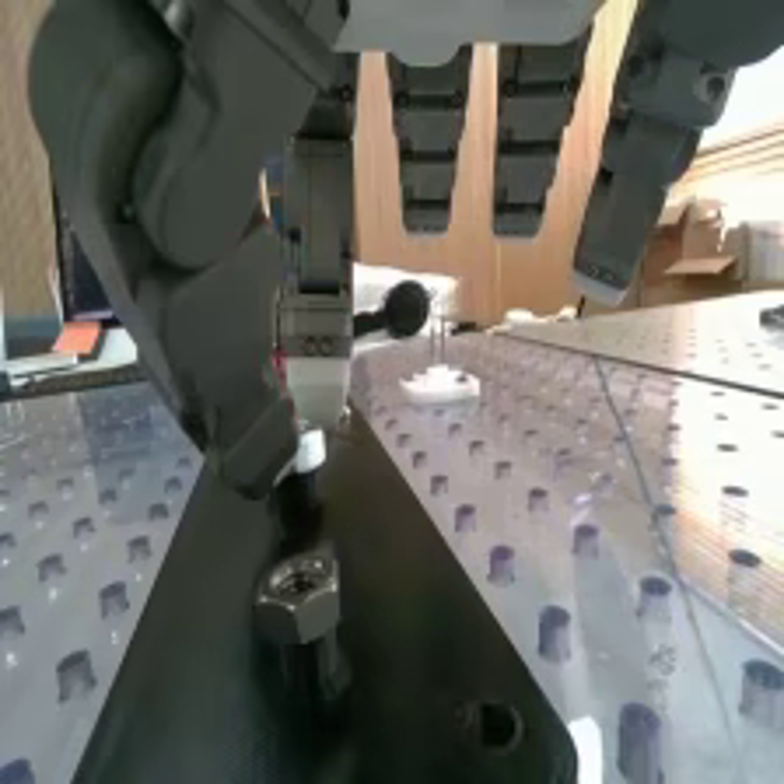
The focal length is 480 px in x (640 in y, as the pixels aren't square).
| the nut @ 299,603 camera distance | 7.3 cm. |
